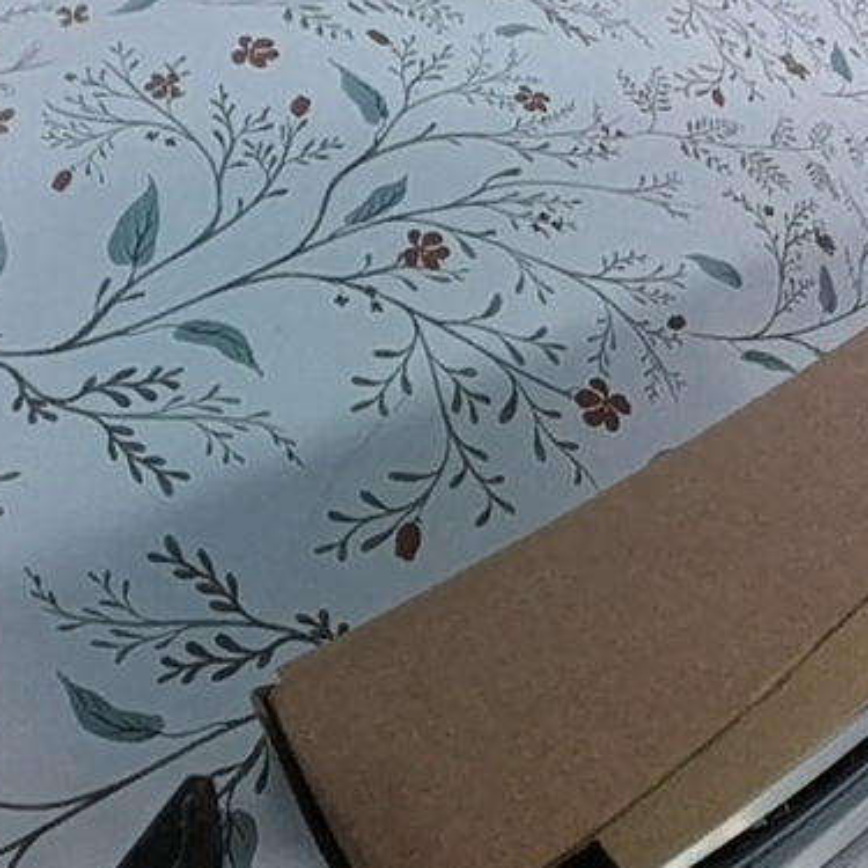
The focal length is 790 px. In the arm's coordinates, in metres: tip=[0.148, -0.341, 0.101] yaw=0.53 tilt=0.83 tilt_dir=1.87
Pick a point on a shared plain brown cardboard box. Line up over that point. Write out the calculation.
Shared plain brown cardboard box: pixel (612, 681)
Going straight down, the gripper lands at: (368, 817)
Error right in the picture ≈ 0.028 m
Error up in the picture ≈ 0.017 m
Picture right, in the arm's axes = (cos(yaw), sin(yaw)) = (cos(0.53), sin(0.53)) = (0.863, 0.506)
Picture up, in the arm's axes = (-sin(yaw), cos(yaw)) = (-0.506, 0.863)
Move = error right × picture right + error up × picture up = 0.028 × (0.863, 0.506) + 0.017 × (-0.506, 0.863) = (0.016, 0.029) m
Target = tip + move = (0.148, -0.341) + (0.016, 0.029) = (0.164, -0.312) m
Length of the move = √(0.016² + 0.029²) = 0.033 m
Lined up before moving (within 0.02 m)? 0.033 ≥ 0.02, so no
